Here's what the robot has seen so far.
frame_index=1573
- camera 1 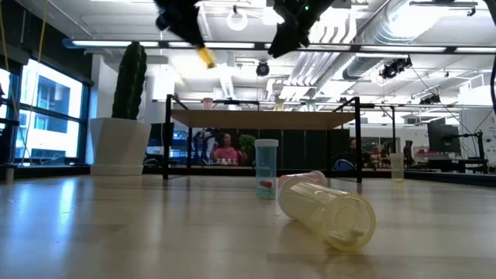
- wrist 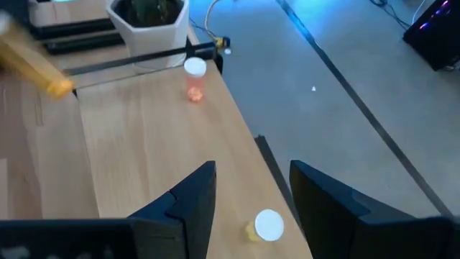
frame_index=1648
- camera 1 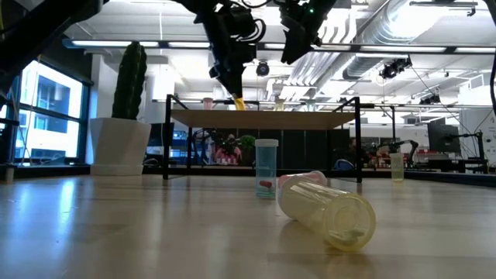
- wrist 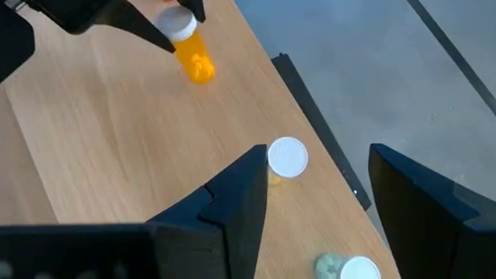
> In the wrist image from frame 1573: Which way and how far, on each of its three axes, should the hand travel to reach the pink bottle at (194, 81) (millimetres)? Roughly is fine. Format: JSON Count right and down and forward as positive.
{"right_mm": -62, "down_mm": -8, "forward_mm": 204}
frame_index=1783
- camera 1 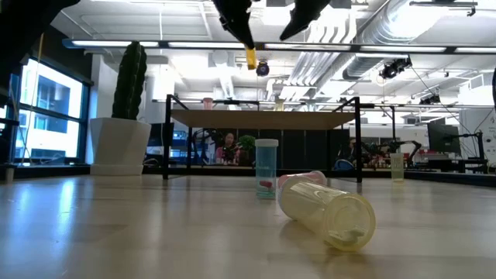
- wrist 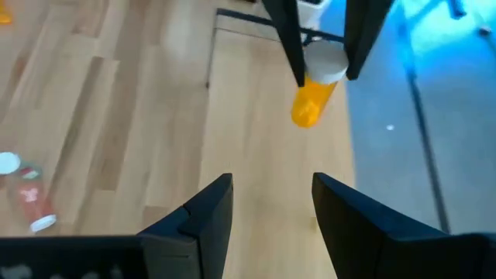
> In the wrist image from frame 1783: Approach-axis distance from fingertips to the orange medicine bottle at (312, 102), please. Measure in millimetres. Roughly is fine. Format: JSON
{"value_mm": 73}
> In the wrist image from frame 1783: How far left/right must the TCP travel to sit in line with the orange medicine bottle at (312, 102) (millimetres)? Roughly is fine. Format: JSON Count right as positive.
{"right_mm": 30}
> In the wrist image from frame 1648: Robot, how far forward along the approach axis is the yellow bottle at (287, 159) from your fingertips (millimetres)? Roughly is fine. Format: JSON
{"value_mm": 82}
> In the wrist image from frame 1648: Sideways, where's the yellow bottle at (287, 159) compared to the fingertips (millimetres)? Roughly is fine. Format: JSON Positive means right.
{"right_mm": -14}
